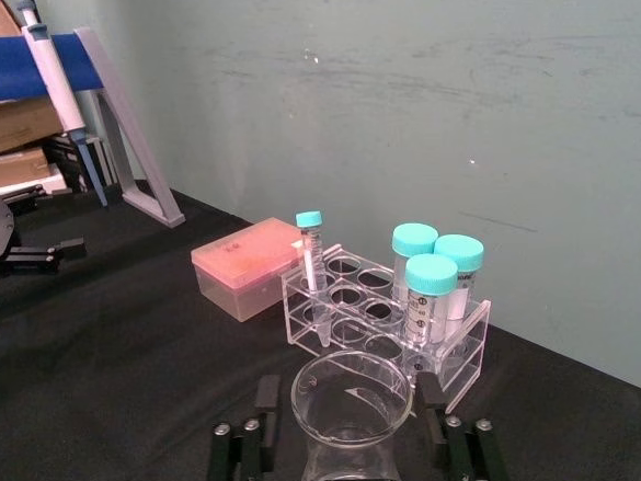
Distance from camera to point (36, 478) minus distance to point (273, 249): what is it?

-15.0 cm.

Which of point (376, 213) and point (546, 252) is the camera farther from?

Point (376, 213).

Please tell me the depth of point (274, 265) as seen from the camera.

44.1 cm.

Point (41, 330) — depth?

44.9 cm.

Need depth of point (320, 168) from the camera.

89.7 cm.

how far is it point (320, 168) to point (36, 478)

70.0 cm.

